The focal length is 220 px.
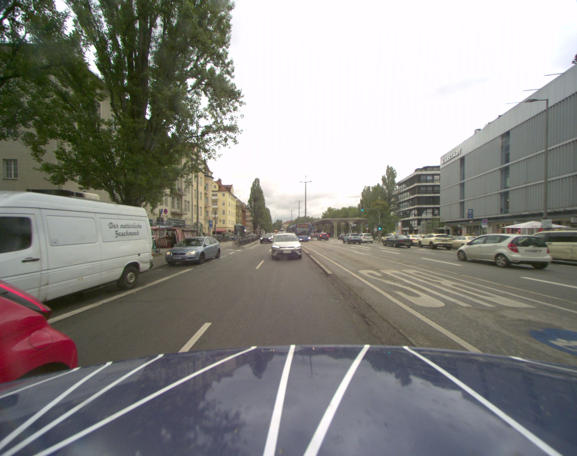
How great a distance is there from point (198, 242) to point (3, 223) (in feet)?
35.0

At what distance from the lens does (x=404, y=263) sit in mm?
12077

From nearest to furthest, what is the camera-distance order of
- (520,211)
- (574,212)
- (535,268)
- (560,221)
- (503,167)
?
(535,268), (574,212), (560,221), (520,211), (503,167)

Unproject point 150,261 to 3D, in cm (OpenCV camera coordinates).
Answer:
(-472, 118, 761)

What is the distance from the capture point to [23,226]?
408 cm

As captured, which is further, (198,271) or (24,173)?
(24,173)

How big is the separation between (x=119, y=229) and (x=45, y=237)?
6.35 ft

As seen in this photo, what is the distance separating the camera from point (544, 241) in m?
8.72

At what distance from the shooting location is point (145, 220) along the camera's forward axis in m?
7.57

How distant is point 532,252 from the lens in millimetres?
8732

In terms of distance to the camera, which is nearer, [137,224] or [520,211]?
[137,224]

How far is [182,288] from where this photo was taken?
709 centimetres

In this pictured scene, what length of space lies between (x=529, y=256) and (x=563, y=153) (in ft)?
100.0

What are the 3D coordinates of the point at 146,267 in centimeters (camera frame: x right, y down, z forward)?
(-470, 132, 734)

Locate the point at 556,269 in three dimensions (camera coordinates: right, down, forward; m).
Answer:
(10.55, 1.62, 8.34)

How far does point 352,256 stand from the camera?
14.1 meters

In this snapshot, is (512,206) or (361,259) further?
(512,206)

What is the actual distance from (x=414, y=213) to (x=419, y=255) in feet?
221

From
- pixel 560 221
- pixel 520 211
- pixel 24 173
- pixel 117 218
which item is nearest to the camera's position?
pixel 117 218

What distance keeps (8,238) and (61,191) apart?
75.4 ft

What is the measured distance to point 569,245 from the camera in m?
11.1

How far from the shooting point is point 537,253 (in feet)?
28.2

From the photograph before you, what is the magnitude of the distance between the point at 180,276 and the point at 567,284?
46.7 feet
